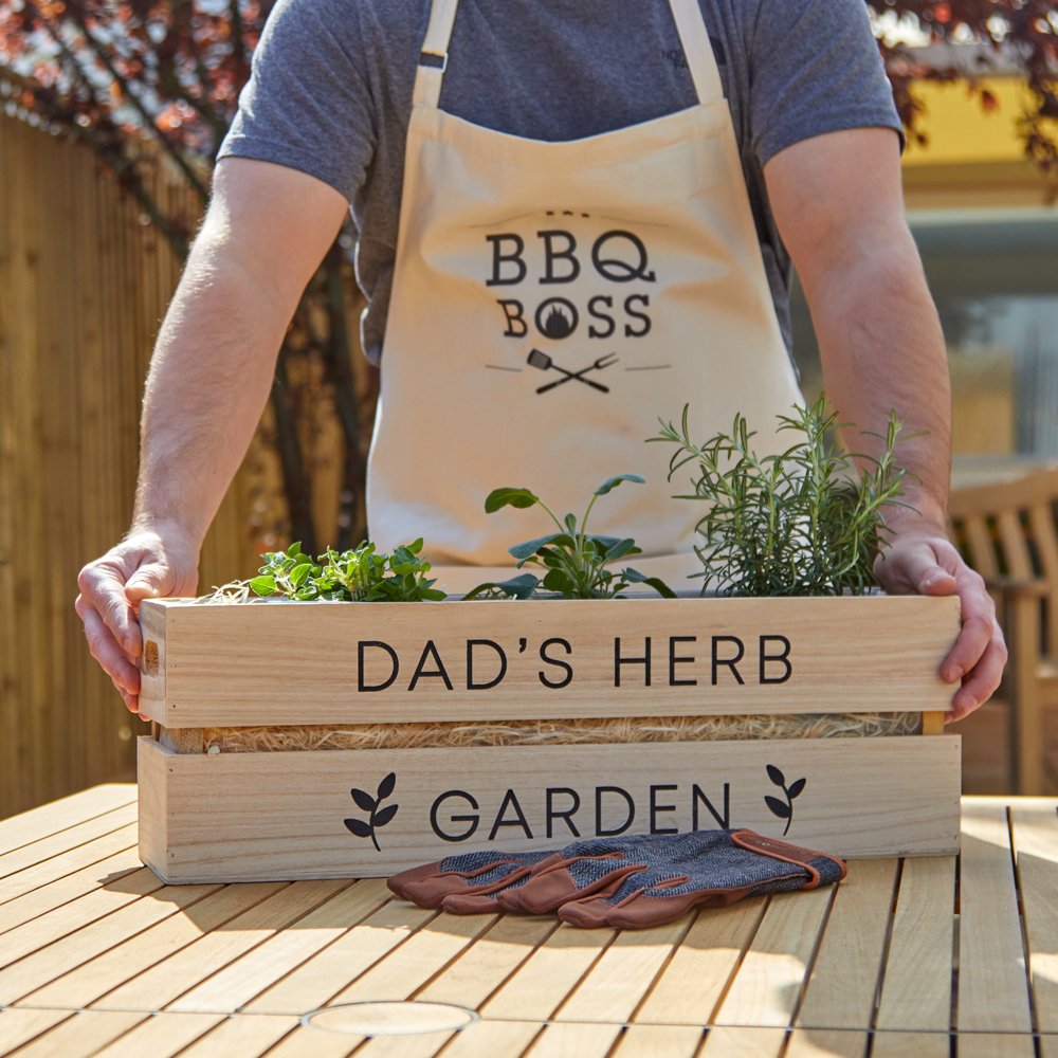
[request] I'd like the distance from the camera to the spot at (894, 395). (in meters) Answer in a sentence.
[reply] Relative to the camera, the spot at (894, 395) sits at a depth of 1.8 m.
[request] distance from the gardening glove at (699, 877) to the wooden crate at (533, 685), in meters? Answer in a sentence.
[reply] Going straight from the gardening glove at (699, 877) to the wooden crate at (533, 685) covers 0.2 m.
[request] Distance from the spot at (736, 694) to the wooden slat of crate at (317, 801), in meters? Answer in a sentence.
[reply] The wooden slat of crate at (317, 801) and the spot at (736, 694) sit about 0.3 m from each other.
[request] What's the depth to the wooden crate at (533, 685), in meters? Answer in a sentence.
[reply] Seen from the camera, the wooden crate at (533, 685) lies at a depth of 1.5 m.
